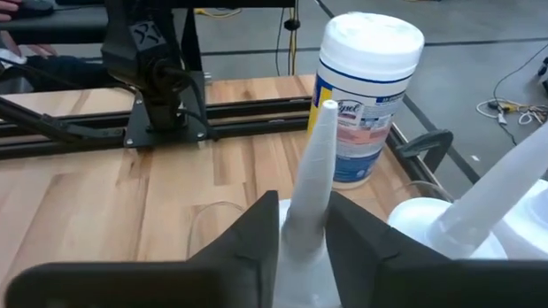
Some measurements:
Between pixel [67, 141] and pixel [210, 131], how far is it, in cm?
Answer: 21.4 cm
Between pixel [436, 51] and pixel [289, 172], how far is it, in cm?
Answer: 297.4 cm
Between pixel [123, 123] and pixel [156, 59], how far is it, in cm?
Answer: 17.0 cm
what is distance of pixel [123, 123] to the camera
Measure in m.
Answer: 0.487 m
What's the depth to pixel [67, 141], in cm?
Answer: 43.3 cm
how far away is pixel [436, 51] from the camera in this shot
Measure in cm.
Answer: 275.4 cm
